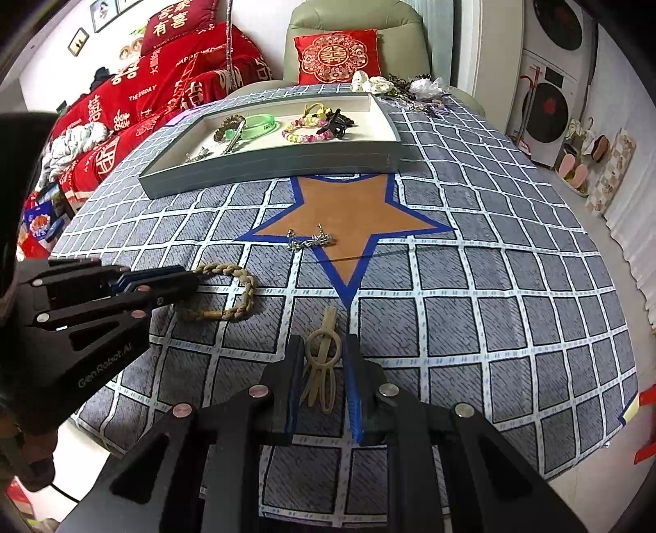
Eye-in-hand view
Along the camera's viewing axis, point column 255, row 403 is seven centimetres out.
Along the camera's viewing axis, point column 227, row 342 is fourteen centimetres out.
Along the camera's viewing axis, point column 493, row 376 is eleven centimetres out.
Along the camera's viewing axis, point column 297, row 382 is eight centimetres out.
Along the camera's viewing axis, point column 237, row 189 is twenty-three centimetres out.
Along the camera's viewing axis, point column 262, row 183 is twenty-three centimetres out.
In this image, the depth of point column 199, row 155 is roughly twenty-eight centimetres.
